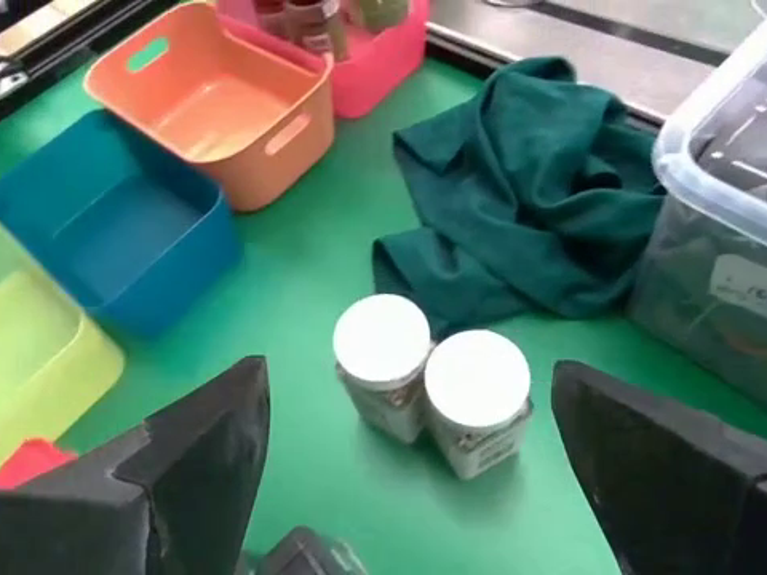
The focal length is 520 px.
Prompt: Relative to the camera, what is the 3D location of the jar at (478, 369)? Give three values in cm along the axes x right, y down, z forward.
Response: (5.2, 3.5, 23.2)

